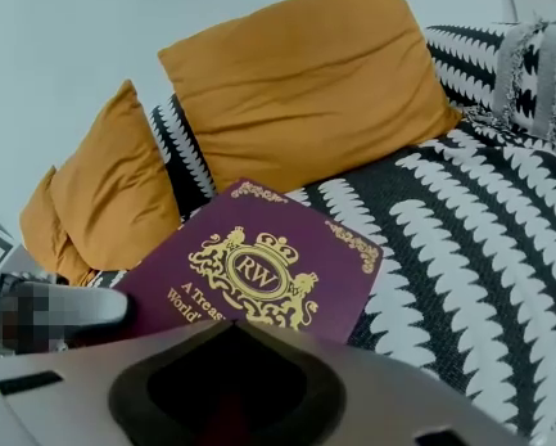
A string stretched from the spot at pixel column 60, row 225 to the spot at pixel column 369, row 151 would measure 89.6 cm.
A string stretched from the spot at pixel column 217, row 206 to the spot at pixel column 216, row 129 would measure 21.7 cm.
A string stretched from the spot at pixel column 202, row 53 to the spot at pixel column 159, row 52 would measure 12.8 cm.
